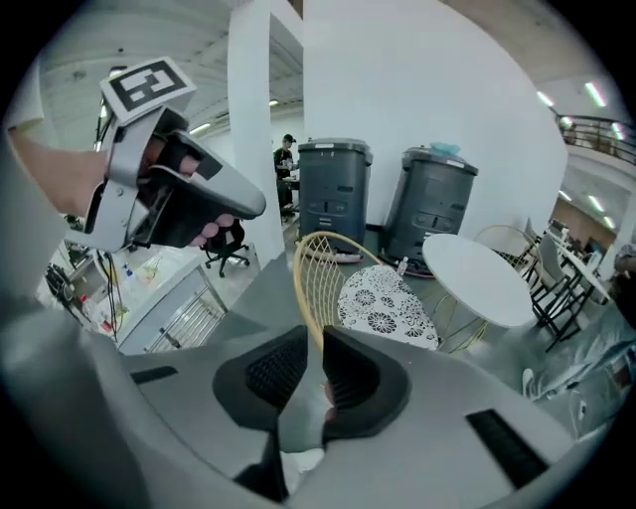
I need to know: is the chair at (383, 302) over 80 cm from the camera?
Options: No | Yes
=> No
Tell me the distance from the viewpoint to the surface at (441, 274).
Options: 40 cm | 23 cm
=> 40 cm
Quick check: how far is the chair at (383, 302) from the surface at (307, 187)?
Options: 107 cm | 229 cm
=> 107 cm
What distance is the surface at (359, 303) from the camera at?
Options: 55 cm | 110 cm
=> 55 cm
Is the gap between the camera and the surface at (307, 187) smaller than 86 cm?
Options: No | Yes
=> No
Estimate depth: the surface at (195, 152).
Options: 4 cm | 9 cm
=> 9 cm
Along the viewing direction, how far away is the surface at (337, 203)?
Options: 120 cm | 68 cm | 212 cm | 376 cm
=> 120 cm
